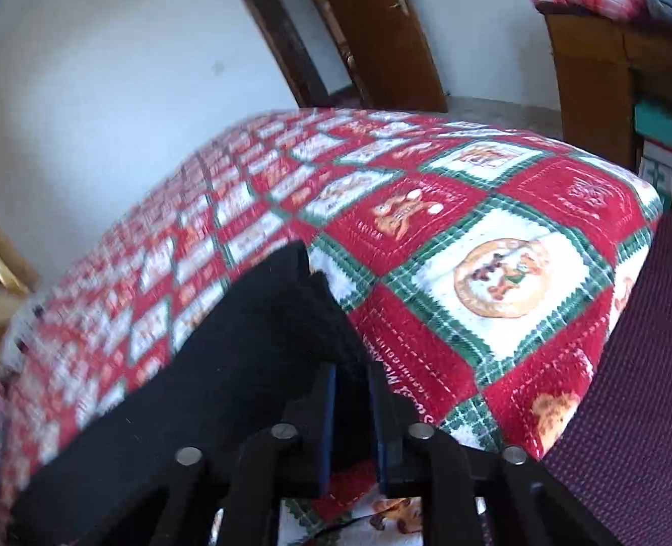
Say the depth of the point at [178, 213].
670 mm
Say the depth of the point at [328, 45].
3460 mm
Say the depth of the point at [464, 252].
161 mm
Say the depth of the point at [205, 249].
444 mm
